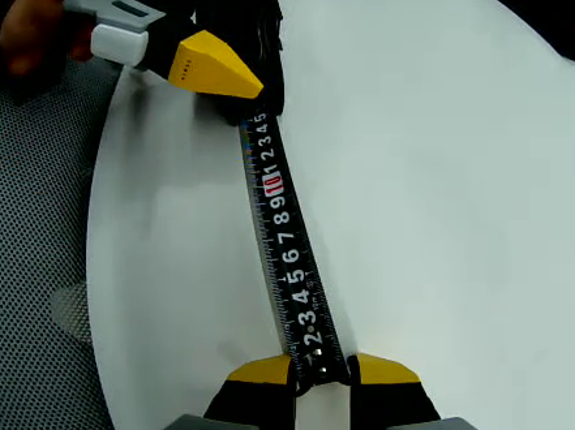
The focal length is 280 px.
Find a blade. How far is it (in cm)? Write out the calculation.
Position in the image: (288, 265)
Edges: (262, 256), (310, 243)
Size in pixels = sqrt((310 - 262)^2 + (256 - 243)^2) = 50 px
True size ≈ 2.3 cm
Distance from the camera = focal length * true size / size in pixels = 280 * 2.3 / 50 = 12.9 cm
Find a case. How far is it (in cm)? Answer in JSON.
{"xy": [245, 31], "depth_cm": 13.6}
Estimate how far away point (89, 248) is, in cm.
14.5
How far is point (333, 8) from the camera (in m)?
0.22
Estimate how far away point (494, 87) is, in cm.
18.9
